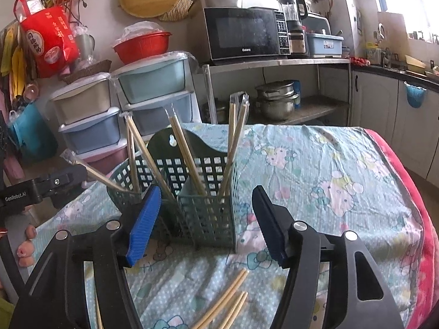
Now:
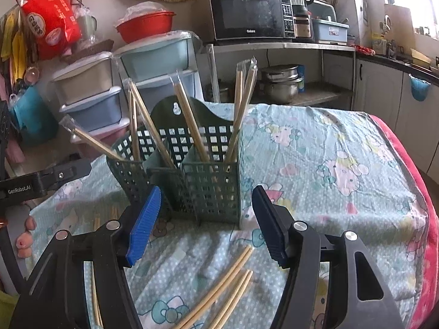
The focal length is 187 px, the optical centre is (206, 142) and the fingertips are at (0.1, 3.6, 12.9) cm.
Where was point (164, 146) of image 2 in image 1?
[162, 175]
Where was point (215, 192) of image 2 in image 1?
[211, 220]
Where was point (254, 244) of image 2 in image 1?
[249, 267]
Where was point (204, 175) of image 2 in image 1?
[199, 206]
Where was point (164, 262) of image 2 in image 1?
[164, 284]
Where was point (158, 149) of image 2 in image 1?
[155, 179]
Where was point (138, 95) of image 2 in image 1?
[135, 127]
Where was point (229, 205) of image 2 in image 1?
[224, 232]
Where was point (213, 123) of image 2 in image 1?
[208, 155]
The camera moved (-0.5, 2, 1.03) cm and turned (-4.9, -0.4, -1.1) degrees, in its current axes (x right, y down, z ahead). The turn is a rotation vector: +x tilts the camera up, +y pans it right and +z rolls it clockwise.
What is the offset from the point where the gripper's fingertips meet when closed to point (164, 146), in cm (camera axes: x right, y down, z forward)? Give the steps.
Same point in image 1: (162, 175)
Lens distortion: too large to triangulate
Estimated depth ≈ 24.7 cm
Right of the camera = (x − centre x) × depth / focal length = (164 − 206) × 24.7 / 187 = -5.5 cm
Down from the camera = (y − centre y) × depth / focal length = (146 − 142) × 24.7 / 187 = 0.5 cm
From the fingertips = (right, down, depth) − fingertips = (-5.5, 0.5, 24.7) − (0.1, 3.6, 12.9) = (-5.6, -3.1, 11.8) cm
Is that point where the fingertips would close? no
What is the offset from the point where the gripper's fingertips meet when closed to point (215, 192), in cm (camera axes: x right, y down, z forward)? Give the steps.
Same point in image 1: (211, 220)
Lens distortion: too large to triangulate
Estimated depth ≈ 20.7 cm
Right of the camera = (x − centre x) × depth / focal length = (215 − 206) × 20.7 / 187 = 1.0 cm
Down from the camera = (y − centre y) × depth / focal length = (192 − 142) × 20.7 / 187 = 5.5 cm
From the fingertips = (right, down, depth) − fingertips = (1.0, 5.5, 20.7) − (0.1, 3.6, 12.9) = (0.9, 1.9, 7.8) cm
Is that point where the fingertips would close? no
